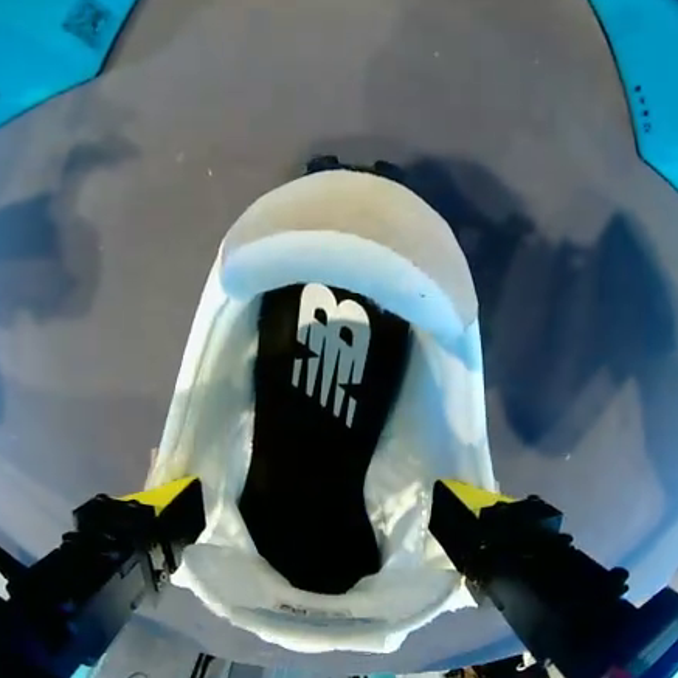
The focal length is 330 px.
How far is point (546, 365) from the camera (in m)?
0.17
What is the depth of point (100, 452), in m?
0.21
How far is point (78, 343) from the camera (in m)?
0.18
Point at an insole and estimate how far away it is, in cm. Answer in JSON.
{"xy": [332, 351], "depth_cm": 12.7}
